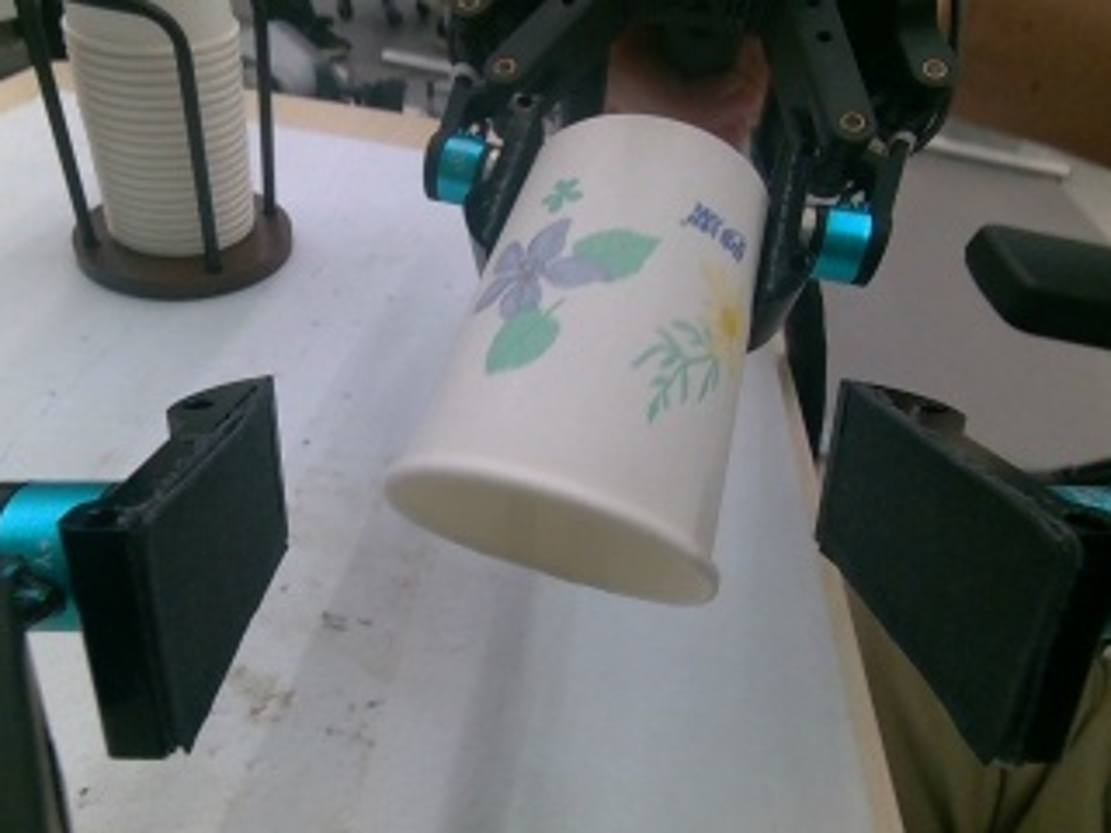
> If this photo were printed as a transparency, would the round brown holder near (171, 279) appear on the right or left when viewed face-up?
Left
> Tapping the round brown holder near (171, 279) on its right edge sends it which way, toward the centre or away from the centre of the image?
Away from the centre
